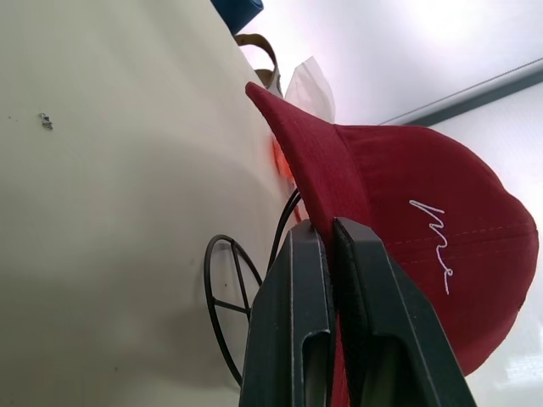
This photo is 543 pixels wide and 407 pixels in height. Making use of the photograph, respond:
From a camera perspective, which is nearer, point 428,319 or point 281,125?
point 428,319

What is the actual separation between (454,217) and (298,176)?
8.7 cm

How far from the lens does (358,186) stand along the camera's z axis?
0.138 m

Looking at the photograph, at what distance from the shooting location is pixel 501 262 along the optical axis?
0.136m

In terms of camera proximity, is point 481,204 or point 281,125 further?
point 481,204

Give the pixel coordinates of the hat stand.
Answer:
(222, 292)

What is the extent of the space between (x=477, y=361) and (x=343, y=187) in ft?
0.302

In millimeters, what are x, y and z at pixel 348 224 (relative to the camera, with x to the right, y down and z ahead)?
(20, 5, 84)

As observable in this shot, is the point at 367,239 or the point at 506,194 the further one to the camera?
the point at 506,194

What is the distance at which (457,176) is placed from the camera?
152 millimetres

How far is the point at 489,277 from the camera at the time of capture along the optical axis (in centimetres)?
13.4

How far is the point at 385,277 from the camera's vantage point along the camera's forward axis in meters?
0.066

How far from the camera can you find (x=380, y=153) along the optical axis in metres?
0.155

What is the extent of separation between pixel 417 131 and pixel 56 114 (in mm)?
166

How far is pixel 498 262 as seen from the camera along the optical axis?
0.136 m

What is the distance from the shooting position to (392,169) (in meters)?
0.151

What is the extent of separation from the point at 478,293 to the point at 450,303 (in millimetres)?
12

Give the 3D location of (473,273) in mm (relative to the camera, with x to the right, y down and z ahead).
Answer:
(83, 28, 134)
